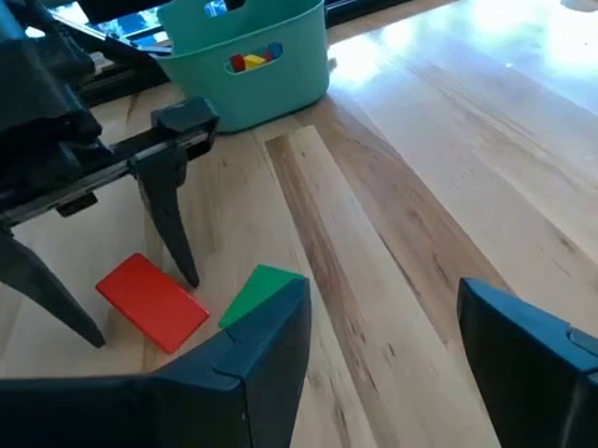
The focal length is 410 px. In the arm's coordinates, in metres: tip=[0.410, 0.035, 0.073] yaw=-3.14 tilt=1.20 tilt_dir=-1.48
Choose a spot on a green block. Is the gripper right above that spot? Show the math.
Green block: pixel (267, 279)
Spot straight below the gripper: (422, 420)
Offset right in the image ≈ -0.077 m
Offset up in the image ≈ 0.081 m
Image right, in the arm's axes = (cos(yaw), sin(yaw)) = (cos(-3.14), sin(-3.14)) = (-1.000, -0.002)
Image up, in the arm's axes = (-sin(yaw), cos(yaw)) = (0.002, -1.000)
Move = offset right · image right + offset up · image up = -0.077 · (-1.000, -0.002) + 0.081 · (0.002, -1.000) = (0.077, -0.081) m
Goal = tip + move = (0.410, 0.035) + (0.077, -0.081) = (0.487, -0.046) m
Length of the move = √(0.077² + (-0.081)²) = 0.112 m
Lined up (within 0.02 m)? 0.112 ≥ 0.02, so no
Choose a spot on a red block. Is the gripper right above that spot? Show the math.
Red block: pixel (142, 293)
Spot straight below the gripper: (422, 420)
Offset right in the image ≈ -0.141 m
Offset up in the image ≈ 0.069 m
Image right, in the arm's axes = (cos(yaw), sin(yaw)) = (cos(-3.14), sin(-3.14)) = (-1.000, -0.002)
Image up, in the arm's axes = (-sin(yaw), cos(yaw)) = (0.002, -1.000)
Move = offset right · image right + offset up · image up = -0.141 · (-1.000, -0.002) + 0.069 · (0.002, -1.000) = (0.141, -0.069) m
Goal = tip + move = (0.410, 0.035) + (0.141, -0.069) = (0.551, -0.034) m
Length of the move = √(0.141² + (-0.069)²) = 0.157 m
Lined up (within 0.02 m)? 0.157 ≥ 0.02, so no
